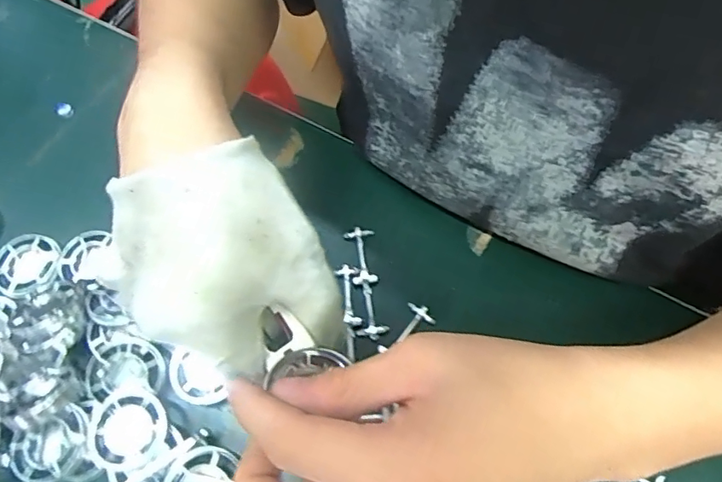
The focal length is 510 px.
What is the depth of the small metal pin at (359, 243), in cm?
32.6
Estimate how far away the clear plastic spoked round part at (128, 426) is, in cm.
26.9
